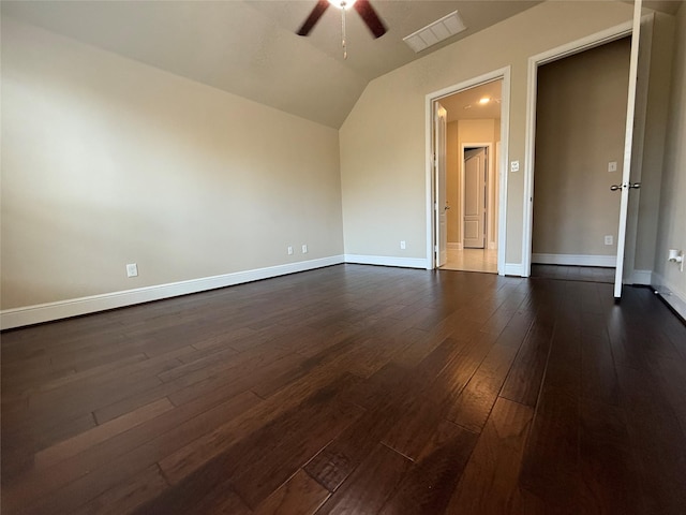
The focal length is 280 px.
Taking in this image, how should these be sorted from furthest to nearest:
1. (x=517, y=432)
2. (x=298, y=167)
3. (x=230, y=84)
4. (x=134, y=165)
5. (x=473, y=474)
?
1. (x=298, y=167)
2. (x=230, y=84)
3. (x=134, y=165)
4. (x=517, y=432)
5. (x=473, y=474)

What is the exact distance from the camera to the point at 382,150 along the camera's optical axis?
429 cm

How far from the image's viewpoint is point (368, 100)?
171 inches

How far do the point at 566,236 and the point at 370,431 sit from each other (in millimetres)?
4288

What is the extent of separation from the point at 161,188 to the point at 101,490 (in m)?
2.82

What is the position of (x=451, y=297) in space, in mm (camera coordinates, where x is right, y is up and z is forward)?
(982, -363, 2520)

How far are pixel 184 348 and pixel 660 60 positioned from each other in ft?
14.6

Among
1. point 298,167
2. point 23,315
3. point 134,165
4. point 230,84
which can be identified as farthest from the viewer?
point 298,167

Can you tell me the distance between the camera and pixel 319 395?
1.19 meters

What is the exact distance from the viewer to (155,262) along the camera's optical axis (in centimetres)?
291

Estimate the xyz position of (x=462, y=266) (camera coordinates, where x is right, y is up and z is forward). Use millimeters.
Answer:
(1745, -133, 4074)

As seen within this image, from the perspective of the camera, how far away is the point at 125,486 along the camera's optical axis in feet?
2.61

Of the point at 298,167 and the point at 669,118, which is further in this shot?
the point at 298,167

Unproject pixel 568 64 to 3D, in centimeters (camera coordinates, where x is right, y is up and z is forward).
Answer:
(292, 249, 361)

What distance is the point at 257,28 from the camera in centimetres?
287

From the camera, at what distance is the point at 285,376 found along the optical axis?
1359mm

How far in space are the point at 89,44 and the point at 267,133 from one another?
1826 millimetres

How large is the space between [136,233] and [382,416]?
292 cm

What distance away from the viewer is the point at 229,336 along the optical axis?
189 cm

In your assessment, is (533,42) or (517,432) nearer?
(517,432)

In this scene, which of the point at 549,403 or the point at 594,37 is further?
the point at 594,37

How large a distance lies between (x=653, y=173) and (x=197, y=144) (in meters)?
4.56

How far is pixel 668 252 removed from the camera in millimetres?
2238
